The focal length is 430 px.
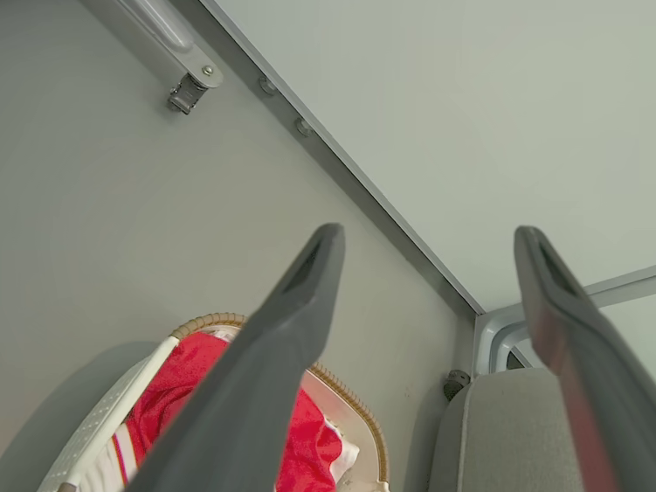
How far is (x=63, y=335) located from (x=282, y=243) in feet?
1.01

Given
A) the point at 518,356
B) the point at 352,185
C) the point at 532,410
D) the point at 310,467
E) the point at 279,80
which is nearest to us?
the point at 310,467

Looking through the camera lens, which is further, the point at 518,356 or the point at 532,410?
the point at 518,356

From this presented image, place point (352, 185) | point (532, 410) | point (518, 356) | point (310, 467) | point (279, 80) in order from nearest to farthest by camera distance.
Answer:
point (310, 467) → point (532, 410) → point (279, 80) → point (352, 185) → point (518, 356)

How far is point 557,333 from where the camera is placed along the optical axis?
0.241 ft

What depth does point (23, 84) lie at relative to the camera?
0.52m

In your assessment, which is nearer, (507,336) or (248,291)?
(248,291)

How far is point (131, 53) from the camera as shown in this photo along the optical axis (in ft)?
2.06

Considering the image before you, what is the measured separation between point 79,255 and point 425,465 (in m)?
0.62

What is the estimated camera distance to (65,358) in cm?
46.9

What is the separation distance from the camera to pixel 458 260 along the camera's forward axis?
2.791 feet

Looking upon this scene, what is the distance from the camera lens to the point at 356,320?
0.76 m

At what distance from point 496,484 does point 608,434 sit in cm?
63.2

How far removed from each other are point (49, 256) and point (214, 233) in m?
0.19

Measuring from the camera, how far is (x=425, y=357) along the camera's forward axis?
853 millimetres

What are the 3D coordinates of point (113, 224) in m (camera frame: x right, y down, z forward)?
(-0.241, -0.027, 0.540)

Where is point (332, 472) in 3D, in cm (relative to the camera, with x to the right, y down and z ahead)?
(0.7, 25.2, 49.9)

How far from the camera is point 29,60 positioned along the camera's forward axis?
533 mm

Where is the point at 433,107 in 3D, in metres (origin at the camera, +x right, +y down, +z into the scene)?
(0.165, -0.218, 0.640)

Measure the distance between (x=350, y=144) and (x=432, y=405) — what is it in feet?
1.70

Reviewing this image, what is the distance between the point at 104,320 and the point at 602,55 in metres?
0.68

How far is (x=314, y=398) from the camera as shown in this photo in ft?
1.64
